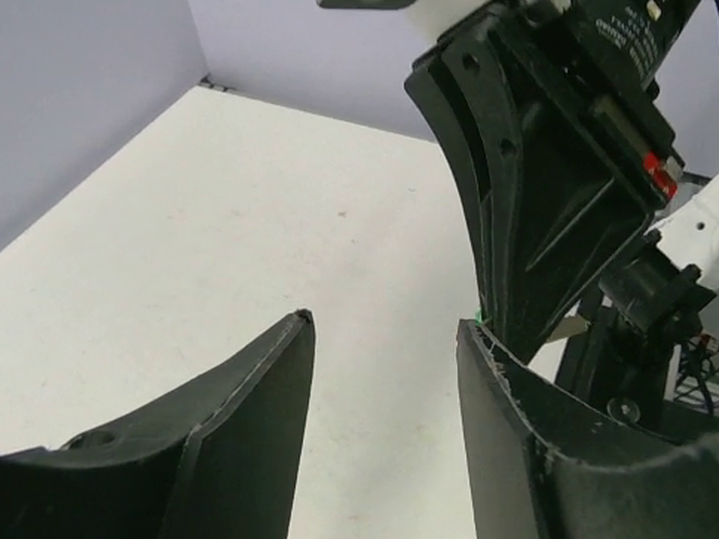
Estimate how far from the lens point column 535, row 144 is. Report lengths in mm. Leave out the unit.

205

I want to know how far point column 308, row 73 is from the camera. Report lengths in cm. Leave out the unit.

92.6

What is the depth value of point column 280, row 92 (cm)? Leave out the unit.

98.7

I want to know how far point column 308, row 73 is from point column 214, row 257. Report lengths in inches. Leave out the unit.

14.3

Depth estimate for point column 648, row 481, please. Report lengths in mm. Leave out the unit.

38

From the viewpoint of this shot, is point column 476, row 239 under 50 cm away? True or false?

true

